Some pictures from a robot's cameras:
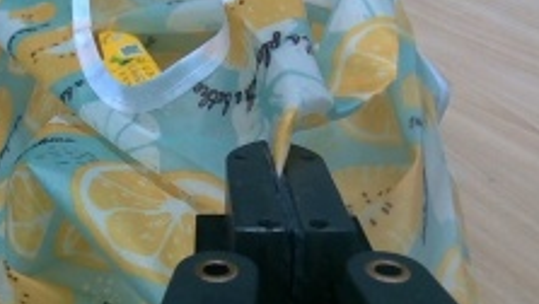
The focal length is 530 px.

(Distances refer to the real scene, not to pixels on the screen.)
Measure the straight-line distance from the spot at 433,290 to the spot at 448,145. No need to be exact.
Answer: 30 centimeters
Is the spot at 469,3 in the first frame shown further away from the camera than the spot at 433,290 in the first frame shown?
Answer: Yes
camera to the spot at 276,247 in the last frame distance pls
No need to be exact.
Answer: 8 centimeters
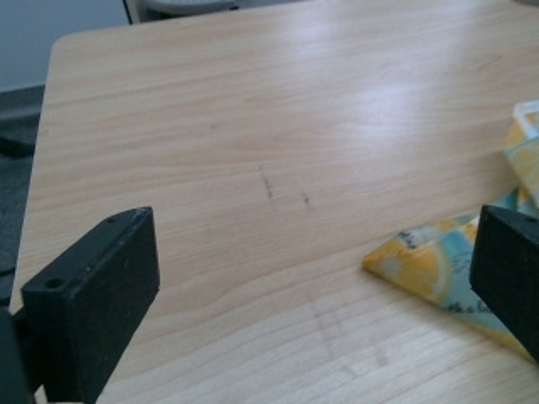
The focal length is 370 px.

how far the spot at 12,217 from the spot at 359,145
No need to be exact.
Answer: 103 centimeters
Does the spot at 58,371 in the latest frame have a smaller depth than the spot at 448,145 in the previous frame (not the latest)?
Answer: Yes
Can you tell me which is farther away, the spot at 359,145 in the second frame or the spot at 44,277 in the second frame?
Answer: The spot at 359,145 in the second frame
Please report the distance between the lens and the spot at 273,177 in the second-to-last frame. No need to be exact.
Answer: 10 centimeters
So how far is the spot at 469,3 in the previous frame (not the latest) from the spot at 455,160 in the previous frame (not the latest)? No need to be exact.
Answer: 21 centimeters
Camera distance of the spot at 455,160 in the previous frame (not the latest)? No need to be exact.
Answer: 34 centimeters
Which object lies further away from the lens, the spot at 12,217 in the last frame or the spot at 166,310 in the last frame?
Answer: The spot at 12,217 in the last frame
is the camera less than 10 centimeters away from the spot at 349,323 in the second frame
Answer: No
